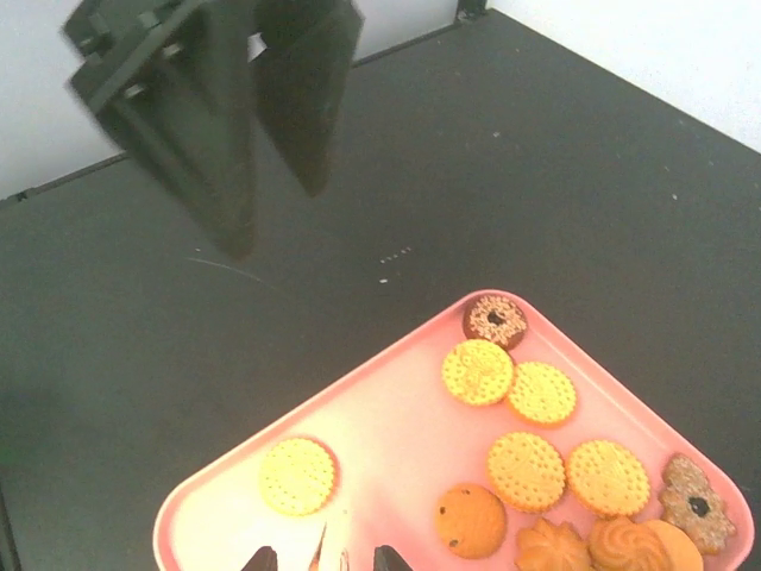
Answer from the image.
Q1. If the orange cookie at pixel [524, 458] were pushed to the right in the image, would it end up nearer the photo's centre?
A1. no

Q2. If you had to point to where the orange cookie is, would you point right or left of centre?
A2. right

